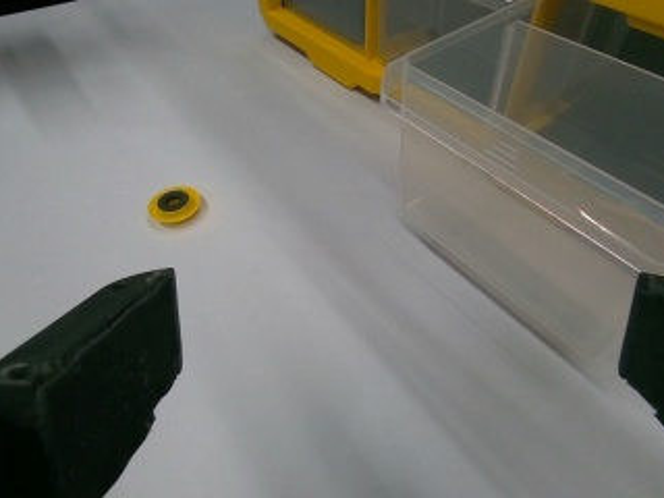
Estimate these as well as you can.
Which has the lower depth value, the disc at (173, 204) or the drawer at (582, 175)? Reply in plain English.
In the depth comparison of the disc at (173, 204) and the drawer at (582, 175), the closer one is the drawer.
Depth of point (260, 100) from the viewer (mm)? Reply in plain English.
The camera sees point (260, 100) at a depth of 340 millimetres.
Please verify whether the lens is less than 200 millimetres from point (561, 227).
yes
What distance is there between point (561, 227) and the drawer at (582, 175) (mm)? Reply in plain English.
Point (561, 227) and the drawer at (582, 175) are 30 millimetres apart.
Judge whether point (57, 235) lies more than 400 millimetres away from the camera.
no
